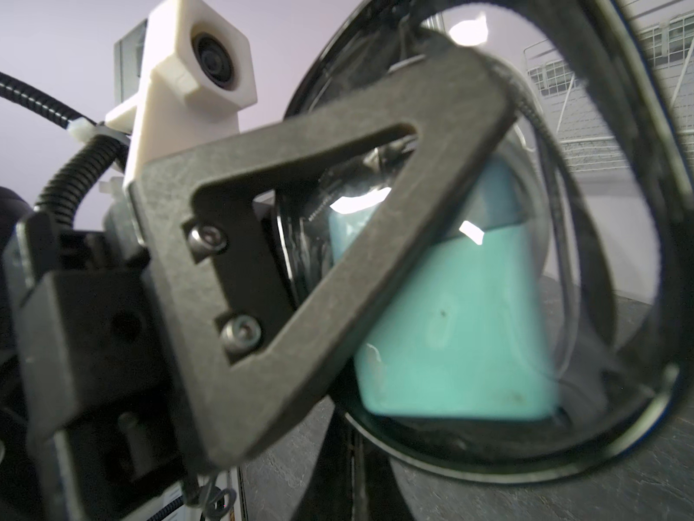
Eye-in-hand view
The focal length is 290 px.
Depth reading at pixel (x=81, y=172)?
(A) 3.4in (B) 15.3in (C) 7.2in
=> A
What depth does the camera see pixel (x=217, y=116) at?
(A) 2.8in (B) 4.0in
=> B
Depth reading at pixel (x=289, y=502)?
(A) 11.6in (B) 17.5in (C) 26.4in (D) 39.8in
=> B
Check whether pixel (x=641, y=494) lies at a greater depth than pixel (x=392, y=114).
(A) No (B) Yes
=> B
